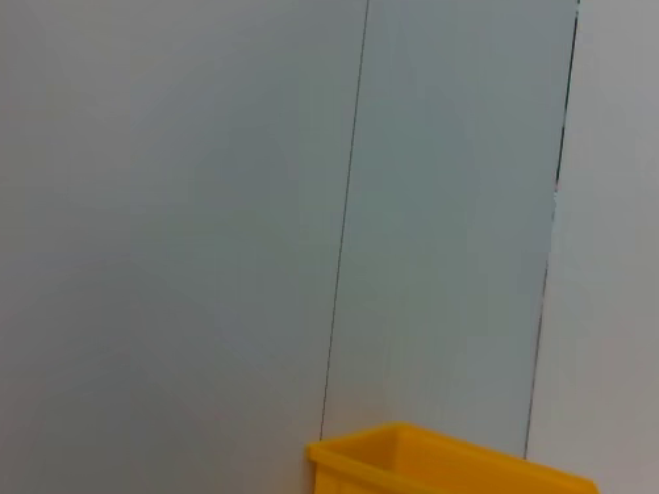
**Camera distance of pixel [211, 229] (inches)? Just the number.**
21.3

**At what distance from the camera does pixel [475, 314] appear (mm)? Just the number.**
852

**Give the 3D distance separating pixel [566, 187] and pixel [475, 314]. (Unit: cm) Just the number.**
21.6

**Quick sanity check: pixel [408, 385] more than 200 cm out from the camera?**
No.

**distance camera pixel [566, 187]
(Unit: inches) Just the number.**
37.7

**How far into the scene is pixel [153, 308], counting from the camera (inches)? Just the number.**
20.0

